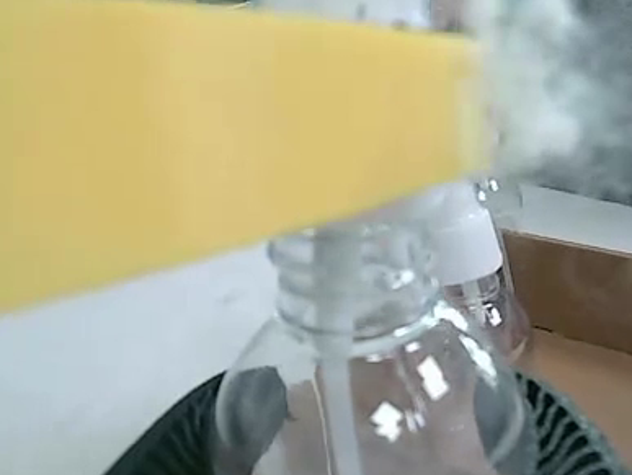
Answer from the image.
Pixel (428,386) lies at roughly 0.098 m from the camera.
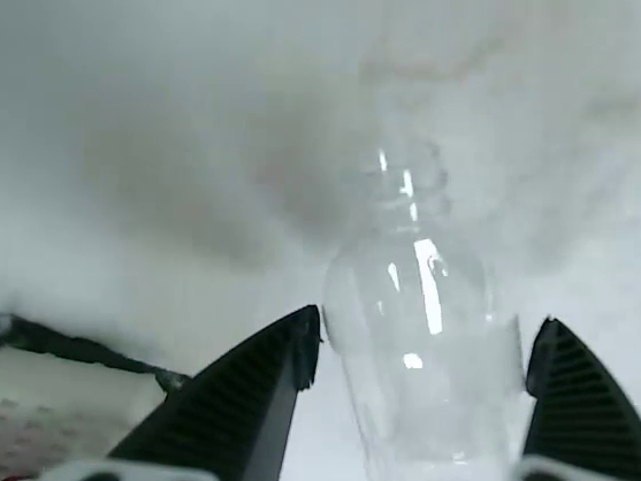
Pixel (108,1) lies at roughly 0.115 m from the camera.
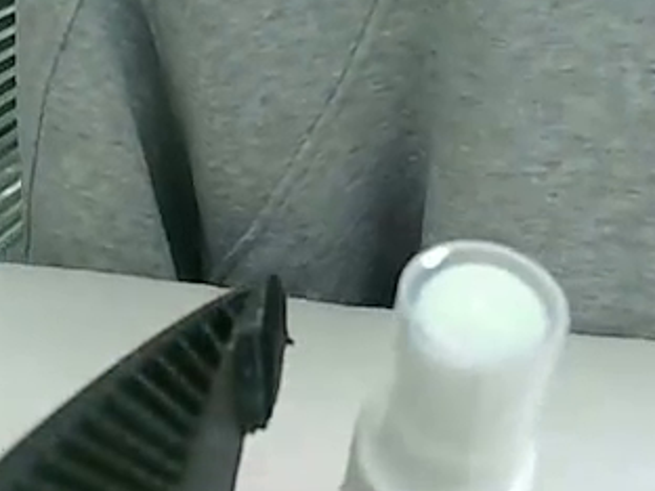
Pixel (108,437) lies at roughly 0.101 m from the camera.
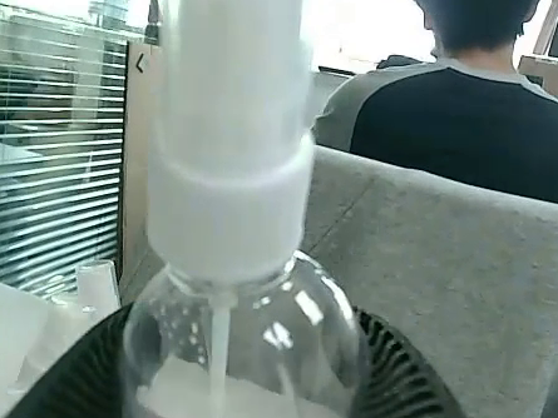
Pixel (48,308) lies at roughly 0.520 m from the camera.
